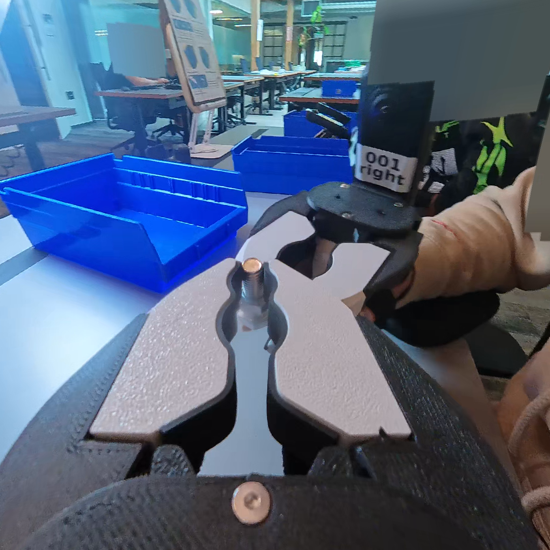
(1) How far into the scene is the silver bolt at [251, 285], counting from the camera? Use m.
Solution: It's roughly 0.133 m from the lens.
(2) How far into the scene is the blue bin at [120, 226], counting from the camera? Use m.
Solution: It's roughly 0.339 m from the lens.
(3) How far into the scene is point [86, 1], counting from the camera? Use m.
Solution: It's roughly 4.689 m from the lens.
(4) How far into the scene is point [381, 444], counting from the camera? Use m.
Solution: It's roughly 0.063 m from the lens.
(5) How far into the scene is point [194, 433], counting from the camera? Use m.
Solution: It's roughly 0.066 m from the lens.
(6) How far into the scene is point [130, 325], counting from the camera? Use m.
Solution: It's roughly 0.087 m from the lens.
